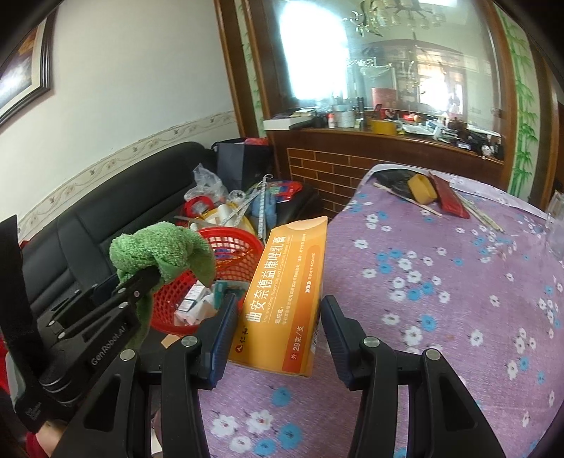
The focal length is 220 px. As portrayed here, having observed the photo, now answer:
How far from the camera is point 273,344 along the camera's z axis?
0.326 feet

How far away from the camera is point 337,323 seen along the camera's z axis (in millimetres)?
85

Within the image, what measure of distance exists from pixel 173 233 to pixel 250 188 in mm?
1020

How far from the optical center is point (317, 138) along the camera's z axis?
3.049ft

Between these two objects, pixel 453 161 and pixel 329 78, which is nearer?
pixel 453 161

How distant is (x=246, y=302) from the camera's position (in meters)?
0.122

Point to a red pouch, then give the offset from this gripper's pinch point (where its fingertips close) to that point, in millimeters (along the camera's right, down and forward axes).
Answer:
(451,201), offset (391, -132, 236)

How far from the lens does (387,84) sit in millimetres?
694

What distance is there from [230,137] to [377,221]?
1434mm

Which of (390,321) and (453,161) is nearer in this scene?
(390,321)

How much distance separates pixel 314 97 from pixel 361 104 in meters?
0.327

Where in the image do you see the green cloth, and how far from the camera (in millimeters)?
(159, 250), 166 millimeters

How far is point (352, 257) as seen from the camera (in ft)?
1.038

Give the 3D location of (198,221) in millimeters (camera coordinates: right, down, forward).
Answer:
(-351, -99, 914)

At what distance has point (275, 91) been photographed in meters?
1.031

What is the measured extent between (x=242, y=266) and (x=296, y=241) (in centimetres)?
23.9

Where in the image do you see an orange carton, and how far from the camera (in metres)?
[286, 299], 0.116 metres

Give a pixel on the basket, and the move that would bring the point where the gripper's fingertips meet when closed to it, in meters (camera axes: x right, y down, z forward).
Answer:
(233, 247), offset (-0.079, -0.030, 0.244)

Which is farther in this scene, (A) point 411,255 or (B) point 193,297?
(B) point 193,297

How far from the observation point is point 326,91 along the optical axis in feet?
3.057

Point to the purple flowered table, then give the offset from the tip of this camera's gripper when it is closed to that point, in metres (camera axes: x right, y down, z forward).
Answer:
[441, 282], offset (0.234, 0.020, 0.114)

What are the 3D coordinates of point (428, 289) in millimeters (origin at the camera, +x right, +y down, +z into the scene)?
(207, 64, 240)

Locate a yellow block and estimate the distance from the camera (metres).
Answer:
(421, 189), 0.387 metres
